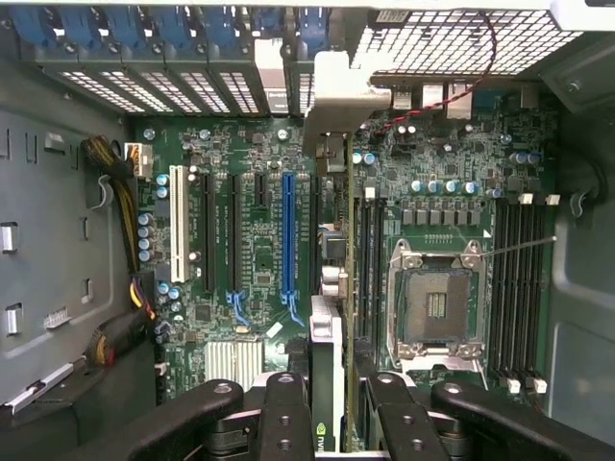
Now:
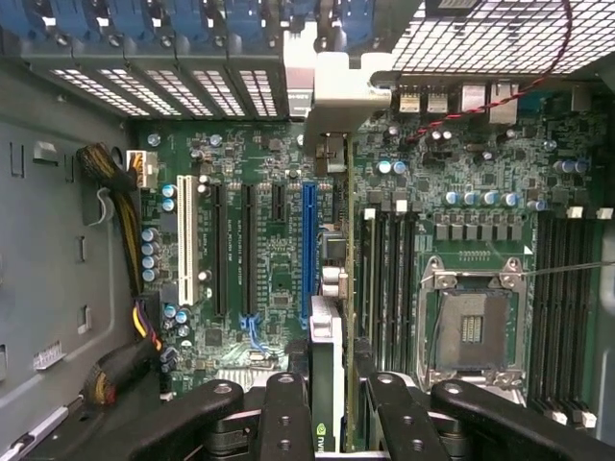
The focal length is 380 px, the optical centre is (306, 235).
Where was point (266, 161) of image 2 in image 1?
[250, 153]
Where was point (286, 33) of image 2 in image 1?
[257, 41]
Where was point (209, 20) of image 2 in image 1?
[192, 31]
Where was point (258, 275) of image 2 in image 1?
[243, 256]
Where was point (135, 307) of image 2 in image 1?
[132, 283]
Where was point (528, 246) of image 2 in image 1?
[487, 230]
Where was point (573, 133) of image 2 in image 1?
[526, 128]
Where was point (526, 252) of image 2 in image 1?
[485, 235]
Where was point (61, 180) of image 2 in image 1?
[67, 167]
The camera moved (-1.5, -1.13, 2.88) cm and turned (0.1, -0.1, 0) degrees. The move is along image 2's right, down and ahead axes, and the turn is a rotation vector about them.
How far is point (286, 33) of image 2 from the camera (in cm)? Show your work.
Match in image 1: (257, 41)
Lens distortion: small
Without the rotation = (257, 41) rotated by (-0.1, 0.1, 0) degrees = (258, 42)
Shift in x = 258 - 286 = -28 px
Pixels from centre = 258 - 306 = -48 px
Depth = (focal length * move right - pixels from centre * move ahead) / shift = (380 * (-1.5) - (-48) * 2.88) / (-28) = (-570 - (-138.24)) / (-28) = -431.76 / (-28) = 15.4 cm
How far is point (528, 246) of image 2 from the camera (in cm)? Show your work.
Match in image 1: (487, 230)
Lens distortion: small
Without the rotation = (487, 230) rotated by (-0.1, 0.1, 0) degrees = (488, 231)
Shift in x = 488 - 528 = -40 px
Pixels from centre = 488 - 306 = 182 px
Depth = (focal length * move right - pixels from centre * move ahead) / shift = (380 * (-1.5) - 182 * 2.88) / (-40) = (-570 - 524.16) / (-40) = -1094.16 / (-40) = 27.4 cm
